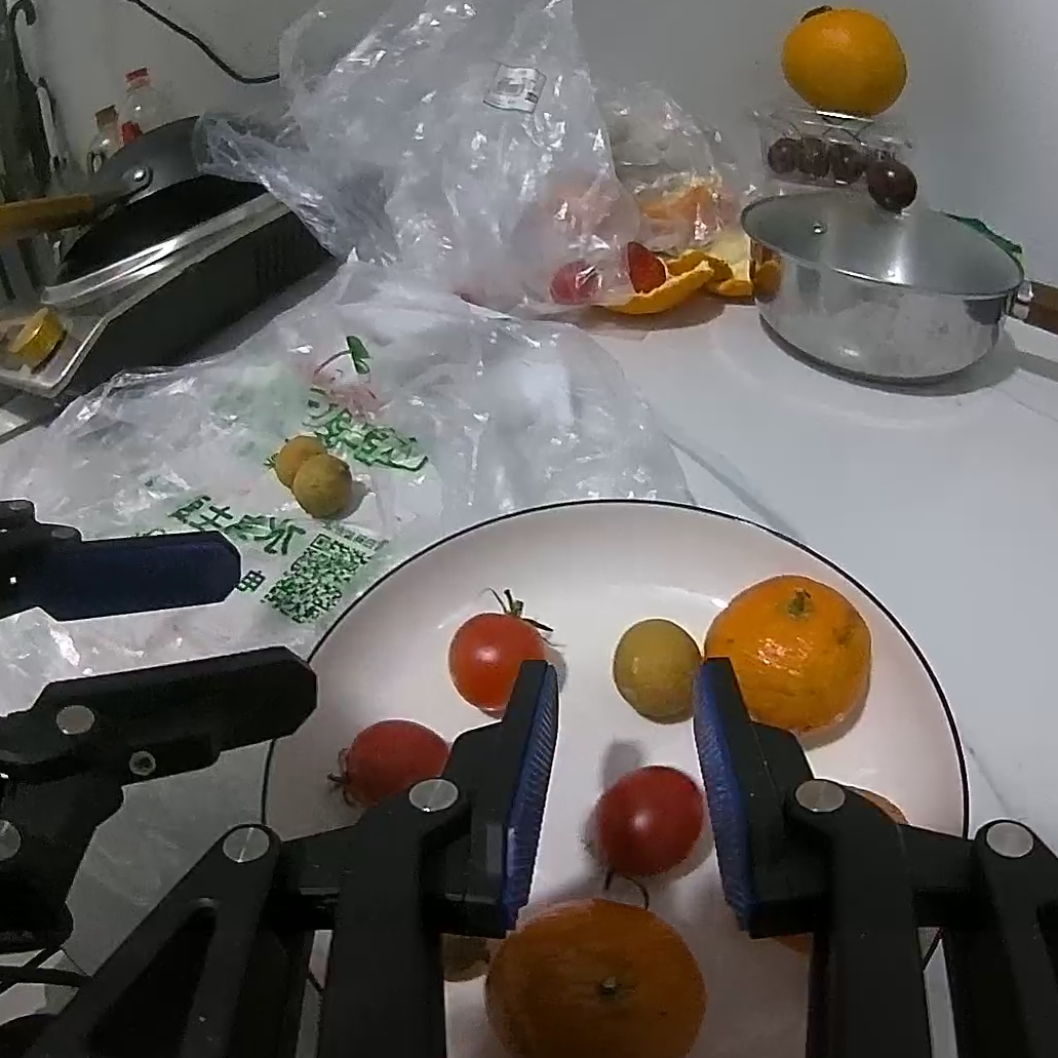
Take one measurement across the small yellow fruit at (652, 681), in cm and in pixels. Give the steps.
Actual size ≈ 2.8 cm
Edges: (645, 718), (664, 619)
Size in pixels = √((664 − 645)² + (718 − 619)²) = 101 px
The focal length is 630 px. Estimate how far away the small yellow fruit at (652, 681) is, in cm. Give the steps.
Depth = focal length × actual size ÷ size in pixels = 630 × 2.8 ÷ 101 = 17.5 cm
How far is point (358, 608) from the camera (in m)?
0.17
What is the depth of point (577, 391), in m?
0.23
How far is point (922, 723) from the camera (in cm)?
14.6
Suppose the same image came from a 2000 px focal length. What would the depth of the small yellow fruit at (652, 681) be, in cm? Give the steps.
Depth = focal length × actual size ÷ size in pixels = 2000 × 2.8 ÷ 101 = 55.4 cm
